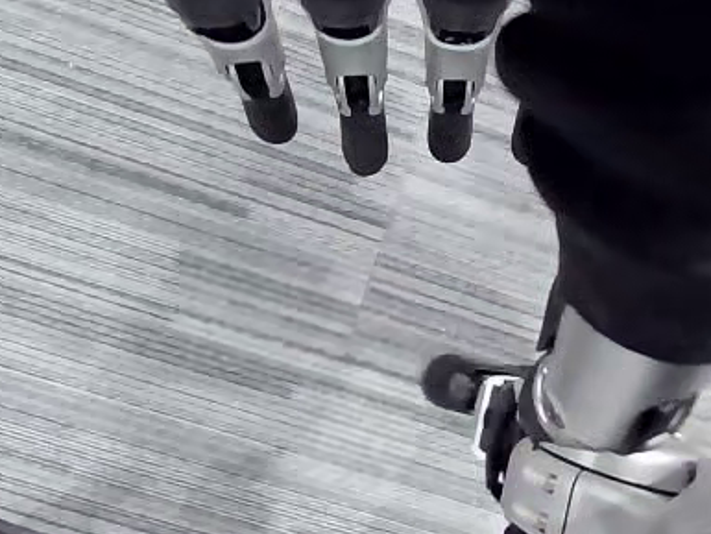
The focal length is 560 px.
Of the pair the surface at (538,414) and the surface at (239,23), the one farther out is the surface at (538,414).
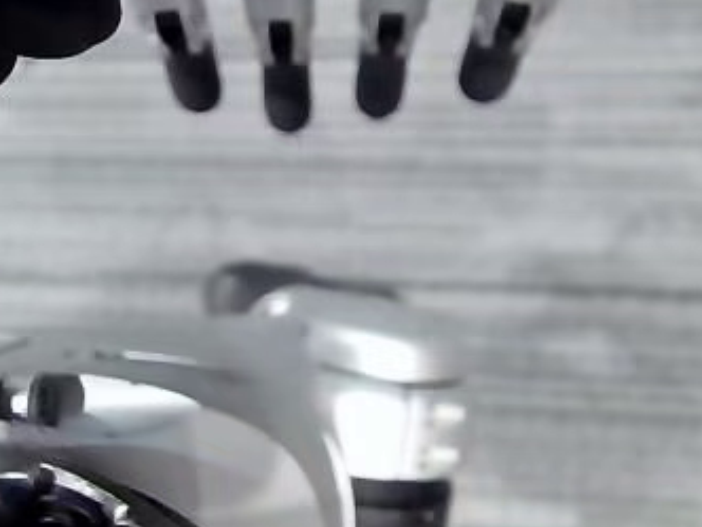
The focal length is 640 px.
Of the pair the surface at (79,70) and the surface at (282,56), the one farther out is the surface at (79,70).
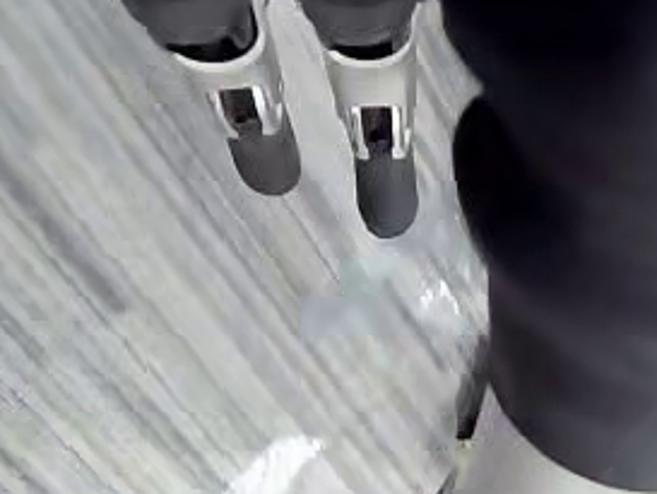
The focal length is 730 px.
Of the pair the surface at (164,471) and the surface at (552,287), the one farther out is the surface at (164,471).
